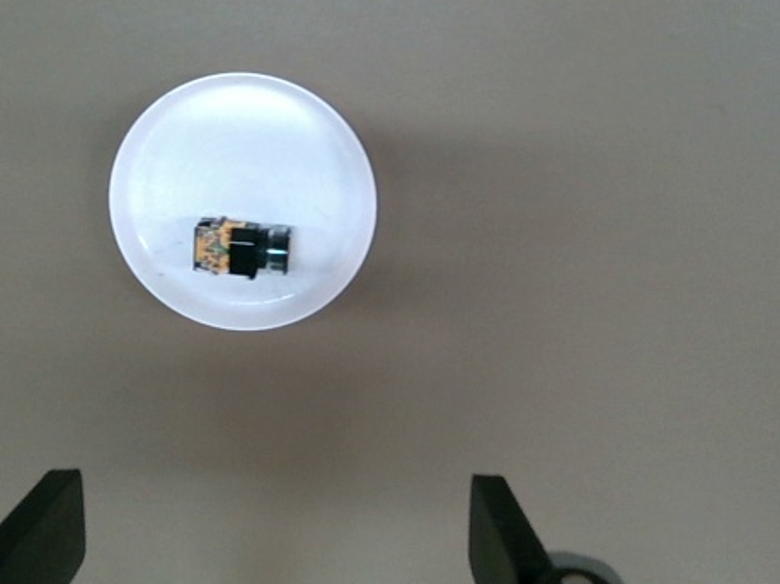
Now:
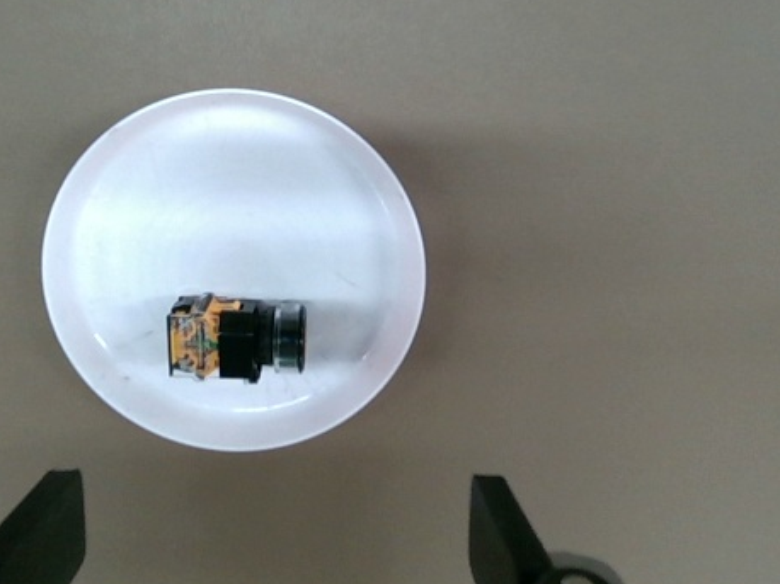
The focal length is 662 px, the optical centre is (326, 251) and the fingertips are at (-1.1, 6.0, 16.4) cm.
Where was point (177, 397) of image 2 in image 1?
[196, 291]
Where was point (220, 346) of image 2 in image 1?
[230, 251]
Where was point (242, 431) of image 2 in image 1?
[241, 317]
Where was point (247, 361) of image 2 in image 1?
[248, 264]
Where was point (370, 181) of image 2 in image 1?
[342, 145]
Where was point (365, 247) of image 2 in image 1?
[336, 191]
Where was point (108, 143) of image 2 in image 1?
[160, 106]
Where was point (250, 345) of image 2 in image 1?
[251, 251]
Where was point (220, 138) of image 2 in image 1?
[239, 107]
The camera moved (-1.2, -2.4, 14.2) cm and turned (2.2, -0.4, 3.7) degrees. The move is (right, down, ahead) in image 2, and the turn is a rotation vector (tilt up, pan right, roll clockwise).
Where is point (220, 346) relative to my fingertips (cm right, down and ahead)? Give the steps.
In image 1: (230, 251)
Lens distortion: small
With the camera's turn undone = (230, 251) rotated by (-2.2, 0.4, -3.7) degrees = (236, 282)
Parallax in y = 282 - 346 = -64 px
Pixels from centre = 282 - 251 = 31 px
Depth = (focal length × move down - pixels from centre × move ahead) / parallax = (662 × (-2.4) - 31 × 14.2) / (-64) = (-1588.8 - 440.2) / (-64) = -2029 / (-64) = 31.7 cm
Right of the camera = (x - centre x) × depth / focal length = (220 - 326) × 31.7 / 662 = -5.1 cm
Down from the camera = (y - centre y) × depth / focal length = (346 - 251) × 31.7 / 662 = 4.5 cm
Offset = (right, down, depth) - fingertips = (-5.1, 4.5, 31.7) - (-1.1, 6.0, 16.4) = (-4.0, -1.5, 15.3) cm
Between the fingers? no
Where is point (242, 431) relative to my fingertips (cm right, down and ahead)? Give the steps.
In image 1: (241, 317)
Lens distortion: small
With the camera's turn undone = (241, 317) rotated by (-2.2, 0.4, -3.7) degrees = (251, 348)
Parallax in y = 348 - 431 = -83 px
Pixels from centre = 348 - 251 = 97 px
Depth = (focal length × move down - pixels from centre × move ahead) / parallax = (662 × (-2.4) - 97 × 14.2) / (-83) = (-1588.8 - 1377.4) / (-83) = -2966.2 / (-83) = 35.7 cm
Right of the camera = (x - centre x) × depth / focal length = (242 - 326) × 35.7 / 662 = -4.5 cm
Down from the camera = (y - centre y) × depth / focal length = (431 - 251) × 35.7 / 662 = 9.7 cm
Offset = (right, down, depth) - fingertips = (-4.5, 9.7, 35.7) - (-1.1, 6.0, 16.4) = (-3.4, 3.7, 19.3) cm
Between the fingers? no
